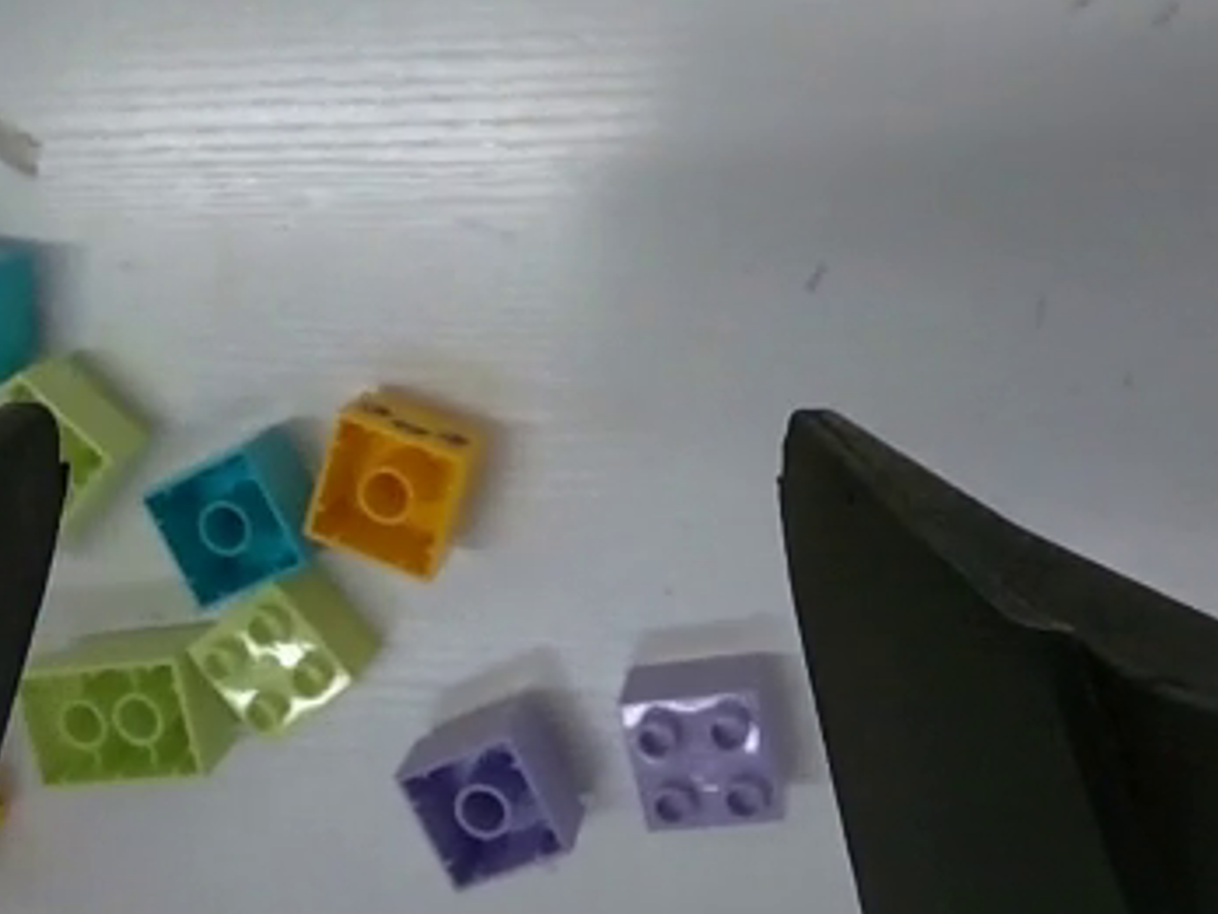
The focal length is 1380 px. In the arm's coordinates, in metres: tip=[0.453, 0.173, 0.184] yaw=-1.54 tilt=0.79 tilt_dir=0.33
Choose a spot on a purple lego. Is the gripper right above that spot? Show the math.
Purple lego: at (705, 747)
Going straight down, the gripper lands at: (653, 261)
Gap right in the picture ≈ 0.017 m
Gap up in the picture ≈ -0.106 m
Picture right, in the arm's axes = (cos(yaw), sin(yaw)) = (cos(-1.54), sin(-1.54)) = (0.031, -1.000)
Picture up, in the arm's axes = (-sin(yaw), cos(yaw)) = (1.000, 0.031)
Move = gap right * picture right + gap up * picture up = 0.017 * (0.031, -1.000) + (-0.106) * (1.000, 0.031) = (-0.105, -0.020) m
New position = tip + move = (0.453, 0.173) + (-0.105, -0.020) = (0.348, 0.153) m
Distance to move = sqrt((-0.105)^2 + (-0.020)^2) = 0.107 m
Lined up (within 0.02 m)? 0.107 >= 0.02, so no
